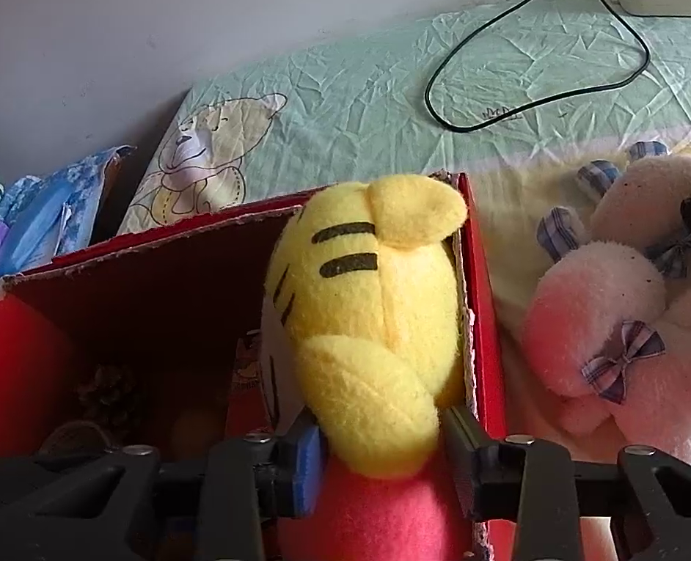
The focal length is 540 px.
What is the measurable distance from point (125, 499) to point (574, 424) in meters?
0.231

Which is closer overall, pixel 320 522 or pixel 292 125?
pixel 320 522

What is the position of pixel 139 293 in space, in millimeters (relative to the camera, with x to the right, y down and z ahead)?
(-116, 7, 293)

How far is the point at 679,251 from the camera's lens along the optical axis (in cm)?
24.4

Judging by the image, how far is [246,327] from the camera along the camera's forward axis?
1.014 ft

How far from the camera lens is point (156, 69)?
656 millimetres

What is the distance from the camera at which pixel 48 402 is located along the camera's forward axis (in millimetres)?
318

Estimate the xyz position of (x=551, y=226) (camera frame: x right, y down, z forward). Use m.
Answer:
(0.120, -0.032, 0.303)

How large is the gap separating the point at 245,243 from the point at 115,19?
0.527m

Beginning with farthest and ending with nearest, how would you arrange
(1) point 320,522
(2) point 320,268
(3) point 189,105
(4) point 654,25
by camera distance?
(3) point 189,105 → (4) point 654,25 → (2) point 320,268 → (1) point 320,522

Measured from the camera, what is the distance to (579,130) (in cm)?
38.2

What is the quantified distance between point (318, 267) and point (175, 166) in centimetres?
44.4

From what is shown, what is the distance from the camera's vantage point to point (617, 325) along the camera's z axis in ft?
0.722

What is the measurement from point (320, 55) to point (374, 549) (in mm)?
574

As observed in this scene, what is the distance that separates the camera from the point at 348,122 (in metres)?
0.488

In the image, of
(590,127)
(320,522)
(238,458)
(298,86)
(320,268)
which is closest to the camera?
(238,458)

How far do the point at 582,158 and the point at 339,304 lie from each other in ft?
0.984

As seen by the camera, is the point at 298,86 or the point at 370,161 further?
the point at 298,86

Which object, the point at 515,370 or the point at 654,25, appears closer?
the point at 515,370

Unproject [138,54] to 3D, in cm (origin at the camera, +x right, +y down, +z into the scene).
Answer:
(-27.6, -29.2, 63.7)

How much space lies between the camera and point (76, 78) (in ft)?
2.186

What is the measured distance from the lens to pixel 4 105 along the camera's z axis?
702 millimetres

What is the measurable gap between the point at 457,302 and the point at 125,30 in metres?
0.643
